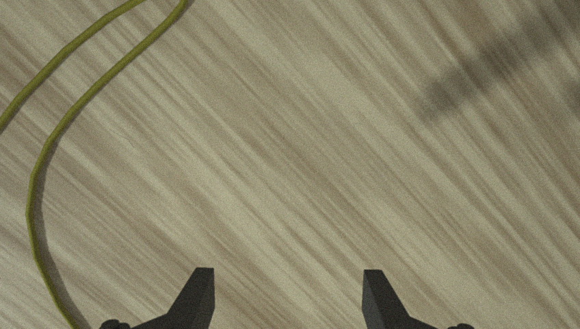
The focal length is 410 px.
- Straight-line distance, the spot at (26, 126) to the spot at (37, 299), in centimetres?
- 9.1 centimetres or so.
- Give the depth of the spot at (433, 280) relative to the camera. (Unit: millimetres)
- The depth is 217 millimetres.
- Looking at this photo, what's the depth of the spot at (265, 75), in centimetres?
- It's 18.5 centimetres away.
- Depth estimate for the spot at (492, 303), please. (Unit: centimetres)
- The depth is 22.2 centimetres.
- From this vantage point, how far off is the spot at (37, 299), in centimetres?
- 21.2 centimetres, roughly.
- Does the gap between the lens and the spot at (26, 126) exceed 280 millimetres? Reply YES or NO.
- NO
